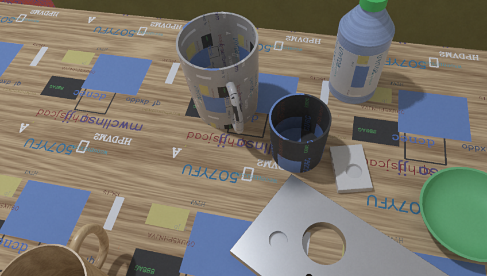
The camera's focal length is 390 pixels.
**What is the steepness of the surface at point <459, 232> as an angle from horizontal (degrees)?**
Approximately 0°.

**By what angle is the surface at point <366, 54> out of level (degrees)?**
Approximately 90°.

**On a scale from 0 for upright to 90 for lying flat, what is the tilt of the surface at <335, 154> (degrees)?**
Approximately 90°.

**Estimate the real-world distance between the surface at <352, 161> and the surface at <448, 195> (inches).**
Approximately 5 in.

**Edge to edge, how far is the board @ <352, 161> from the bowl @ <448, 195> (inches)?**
Approximately 2 in.

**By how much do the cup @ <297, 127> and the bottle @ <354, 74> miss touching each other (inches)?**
Approximately 3 in.

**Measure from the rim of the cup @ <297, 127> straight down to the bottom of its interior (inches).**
Approximately 3 in.

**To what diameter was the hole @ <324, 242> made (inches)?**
Approximately 2 in.

